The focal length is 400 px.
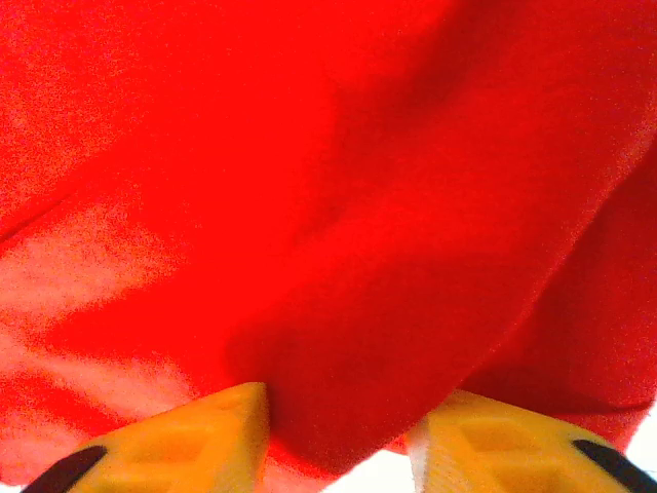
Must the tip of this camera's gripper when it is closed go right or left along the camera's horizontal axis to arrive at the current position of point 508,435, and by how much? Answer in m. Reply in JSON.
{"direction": "right", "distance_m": 0.030}

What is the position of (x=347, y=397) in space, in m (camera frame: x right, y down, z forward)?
(0.003, 0.031, 0.083)

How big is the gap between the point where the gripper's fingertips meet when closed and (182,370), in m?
0.040

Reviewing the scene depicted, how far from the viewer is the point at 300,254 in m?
0.089

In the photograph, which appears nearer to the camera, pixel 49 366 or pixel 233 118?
pixel 233 118

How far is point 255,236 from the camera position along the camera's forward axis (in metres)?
0.091

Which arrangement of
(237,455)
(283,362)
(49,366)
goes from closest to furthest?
(237,455) < (283,362) < (49,366)

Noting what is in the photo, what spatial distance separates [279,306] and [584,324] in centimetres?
6.5

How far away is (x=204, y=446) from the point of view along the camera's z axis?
0.065 meters

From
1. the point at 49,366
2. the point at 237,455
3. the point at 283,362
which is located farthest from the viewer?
the point at 49,366

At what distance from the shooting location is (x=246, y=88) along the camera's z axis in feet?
0.272

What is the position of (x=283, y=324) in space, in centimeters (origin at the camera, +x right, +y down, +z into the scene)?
(-1.1, 1.7, 9.0)

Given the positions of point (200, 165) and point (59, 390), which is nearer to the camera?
point (200, 165)

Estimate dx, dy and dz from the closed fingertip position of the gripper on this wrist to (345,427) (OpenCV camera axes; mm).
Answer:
(2, 2, -11)

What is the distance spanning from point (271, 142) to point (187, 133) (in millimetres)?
20

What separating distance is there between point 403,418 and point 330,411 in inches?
0.62

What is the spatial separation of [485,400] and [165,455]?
0.060 meters

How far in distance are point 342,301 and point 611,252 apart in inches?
2.14

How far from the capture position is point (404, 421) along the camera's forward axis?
7.7 cm

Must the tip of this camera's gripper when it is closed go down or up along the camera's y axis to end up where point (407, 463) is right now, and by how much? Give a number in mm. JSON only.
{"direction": "down", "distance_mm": 29}

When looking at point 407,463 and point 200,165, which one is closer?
point 200,165

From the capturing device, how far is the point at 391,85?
0.075m

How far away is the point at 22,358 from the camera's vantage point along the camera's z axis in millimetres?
119

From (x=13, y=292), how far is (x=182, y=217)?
0.192ft

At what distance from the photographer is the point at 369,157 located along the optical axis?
80 mm

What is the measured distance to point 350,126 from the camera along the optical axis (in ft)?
0.259

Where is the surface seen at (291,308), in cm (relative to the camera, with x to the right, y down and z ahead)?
(-0.9, 1.4, 8.9)
